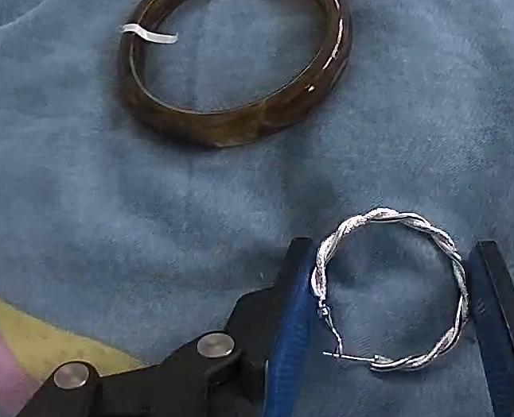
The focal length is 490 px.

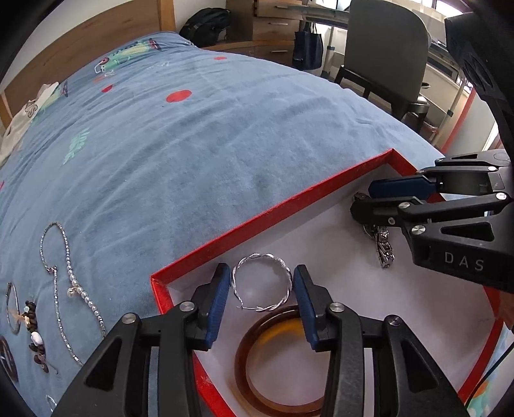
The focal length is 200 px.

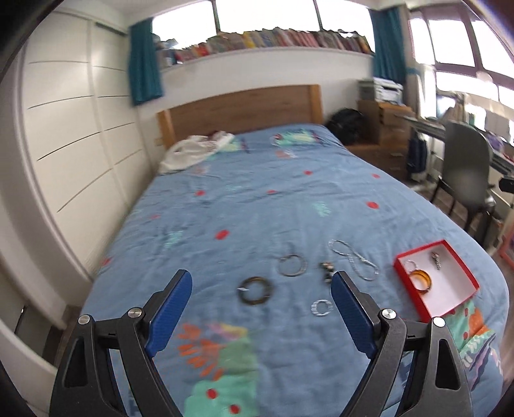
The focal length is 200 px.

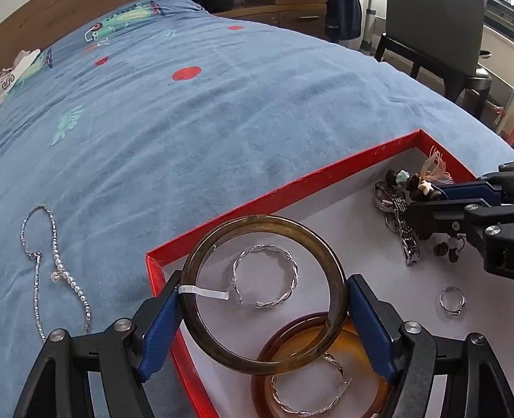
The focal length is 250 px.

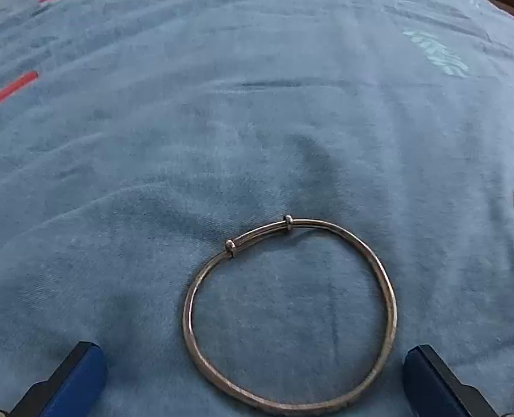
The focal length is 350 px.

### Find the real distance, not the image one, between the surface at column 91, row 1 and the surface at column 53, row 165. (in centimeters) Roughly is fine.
33 cm.

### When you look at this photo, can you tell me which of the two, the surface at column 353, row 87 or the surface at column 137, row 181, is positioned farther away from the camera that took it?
The surface at column 353, row 87.

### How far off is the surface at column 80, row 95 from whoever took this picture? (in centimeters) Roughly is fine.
19 cm.

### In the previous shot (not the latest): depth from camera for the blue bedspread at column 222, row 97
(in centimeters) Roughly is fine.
25 cm.

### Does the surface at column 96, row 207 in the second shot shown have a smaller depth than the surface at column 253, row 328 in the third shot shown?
Yes.

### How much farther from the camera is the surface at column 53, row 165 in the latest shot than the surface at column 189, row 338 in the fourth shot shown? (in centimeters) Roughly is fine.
3 cm.

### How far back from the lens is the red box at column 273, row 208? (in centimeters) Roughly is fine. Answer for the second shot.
10 cm.

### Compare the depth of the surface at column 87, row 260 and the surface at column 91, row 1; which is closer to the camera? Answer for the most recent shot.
The surface at column 87, row 260.

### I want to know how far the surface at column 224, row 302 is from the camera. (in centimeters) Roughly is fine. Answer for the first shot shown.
12 cm.

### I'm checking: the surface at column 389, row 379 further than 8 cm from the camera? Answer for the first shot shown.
Yes.

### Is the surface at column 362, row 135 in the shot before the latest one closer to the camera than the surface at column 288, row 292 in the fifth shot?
No.

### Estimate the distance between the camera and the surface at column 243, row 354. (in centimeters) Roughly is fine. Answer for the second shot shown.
9 cm.

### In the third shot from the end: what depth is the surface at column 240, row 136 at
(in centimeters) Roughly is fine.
152 cm.

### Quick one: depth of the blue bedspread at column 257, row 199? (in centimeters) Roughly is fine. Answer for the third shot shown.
79 cm.

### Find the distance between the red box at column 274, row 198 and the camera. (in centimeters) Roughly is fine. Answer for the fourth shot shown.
13 cm.

